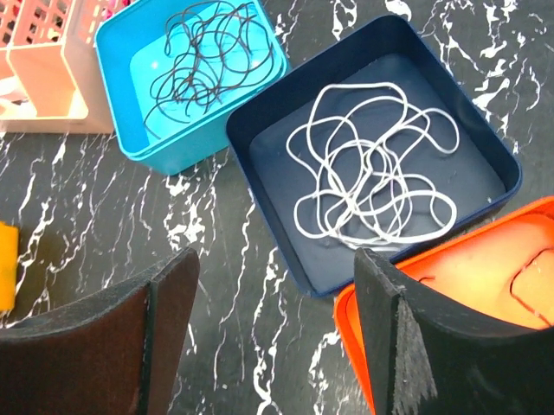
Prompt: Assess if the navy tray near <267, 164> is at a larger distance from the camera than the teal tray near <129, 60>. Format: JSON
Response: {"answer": false}

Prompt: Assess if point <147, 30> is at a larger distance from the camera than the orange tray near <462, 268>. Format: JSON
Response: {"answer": true}

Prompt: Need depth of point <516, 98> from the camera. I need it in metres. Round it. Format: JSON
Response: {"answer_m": 0.31}

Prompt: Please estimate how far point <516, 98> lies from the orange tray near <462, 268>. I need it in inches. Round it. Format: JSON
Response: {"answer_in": 6}

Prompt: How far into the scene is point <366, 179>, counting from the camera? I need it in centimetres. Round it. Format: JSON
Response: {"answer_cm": 34}

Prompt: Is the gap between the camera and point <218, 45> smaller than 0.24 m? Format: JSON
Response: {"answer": false}

